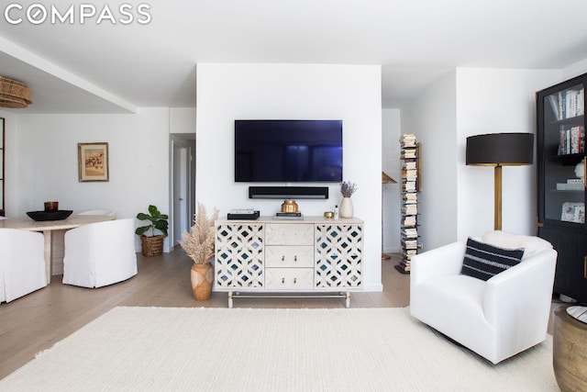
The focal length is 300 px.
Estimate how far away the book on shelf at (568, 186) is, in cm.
289.5
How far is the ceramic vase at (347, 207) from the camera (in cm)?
300.2
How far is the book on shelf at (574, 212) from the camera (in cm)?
285.7
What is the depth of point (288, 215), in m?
2.936
